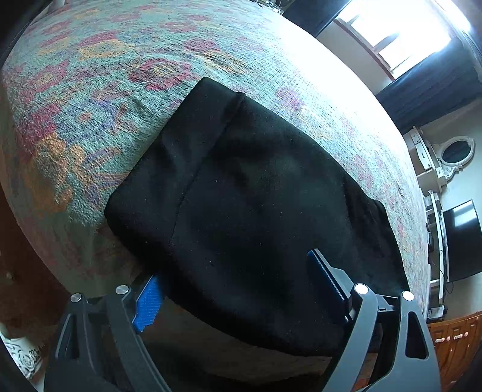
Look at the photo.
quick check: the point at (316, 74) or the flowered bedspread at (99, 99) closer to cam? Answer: the flowered bedspread at (99, 99)
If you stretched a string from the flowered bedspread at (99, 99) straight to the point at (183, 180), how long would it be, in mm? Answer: 198 mm
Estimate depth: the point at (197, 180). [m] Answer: 0.175 m
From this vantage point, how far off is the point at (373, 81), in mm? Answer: 1846 mm
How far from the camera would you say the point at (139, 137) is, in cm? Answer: 19.3 cm
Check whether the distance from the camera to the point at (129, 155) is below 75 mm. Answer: no
